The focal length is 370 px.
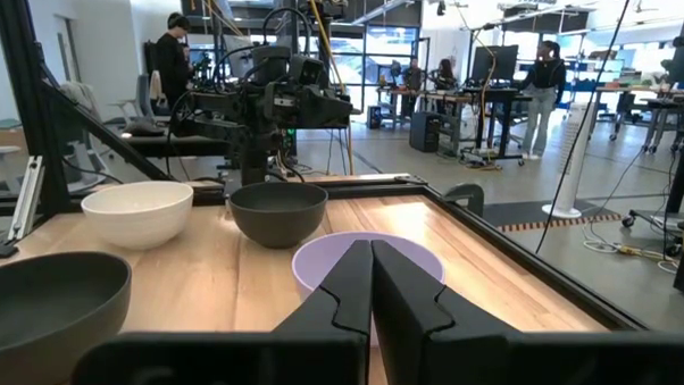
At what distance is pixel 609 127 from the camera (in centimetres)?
535.0

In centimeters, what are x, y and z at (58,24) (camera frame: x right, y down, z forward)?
(-318.2, -188.8, 406.4)

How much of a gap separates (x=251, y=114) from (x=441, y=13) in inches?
208.81

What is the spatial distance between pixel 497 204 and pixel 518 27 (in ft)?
10.89

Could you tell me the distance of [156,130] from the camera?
1096 millimetres

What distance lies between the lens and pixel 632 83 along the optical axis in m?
4.17

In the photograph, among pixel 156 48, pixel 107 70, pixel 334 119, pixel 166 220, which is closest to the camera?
pixel 166 220

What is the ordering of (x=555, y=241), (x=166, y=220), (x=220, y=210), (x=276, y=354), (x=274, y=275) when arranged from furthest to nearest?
(x=555, y=241)
(x=220, y=210)
(x=166, y=220)
(x=274, y=275)
(x=276, y=354)

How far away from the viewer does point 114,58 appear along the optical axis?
438.9 cm

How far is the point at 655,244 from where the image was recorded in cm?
265.8

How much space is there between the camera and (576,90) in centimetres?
491.7

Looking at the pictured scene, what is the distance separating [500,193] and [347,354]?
3.86 metres

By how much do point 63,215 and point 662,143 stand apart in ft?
21.35

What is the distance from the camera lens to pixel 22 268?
347 mm

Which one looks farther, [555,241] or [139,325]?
[555,241]

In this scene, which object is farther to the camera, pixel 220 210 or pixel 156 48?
pixel 156 48

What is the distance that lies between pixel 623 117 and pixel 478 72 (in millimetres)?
2218

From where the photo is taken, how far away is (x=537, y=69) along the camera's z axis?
14.253 feet

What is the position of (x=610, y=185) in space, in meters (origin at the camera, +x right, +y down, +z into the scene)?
(2.809, -0.071, 3.835)

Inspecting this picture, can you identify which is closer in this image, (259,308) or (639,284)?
(259,308)

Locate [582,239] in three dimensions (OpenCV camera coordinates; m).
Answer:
(1.790, 0.347, 2.737)

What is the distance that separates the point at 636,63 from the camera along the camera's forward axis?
4.70 meters

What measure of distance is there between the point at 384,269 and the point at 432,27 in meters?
5.89
